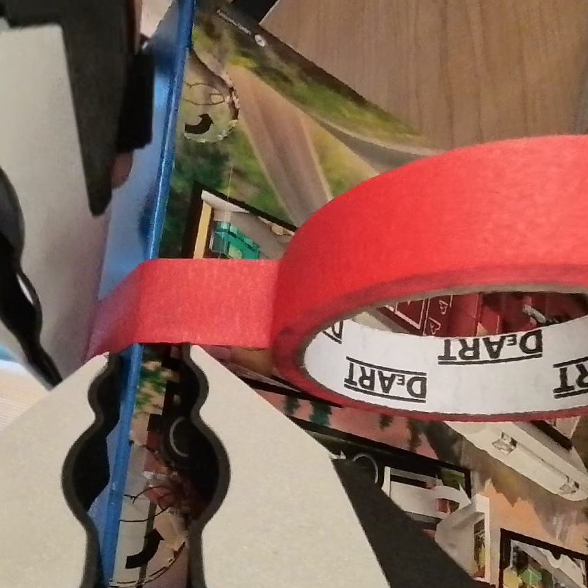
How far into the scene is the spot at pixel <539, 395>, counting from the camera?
17.3 cm
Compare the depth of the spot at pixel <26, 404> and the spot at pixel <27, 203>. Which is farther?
the spot at pixel <26, 404>
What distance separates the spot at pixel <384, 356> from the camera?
18.6 cm
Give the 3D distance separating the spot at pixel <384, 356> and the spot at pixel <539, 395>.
4.2 cm
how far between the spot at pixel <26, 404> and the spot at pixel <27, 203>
47.2 cm
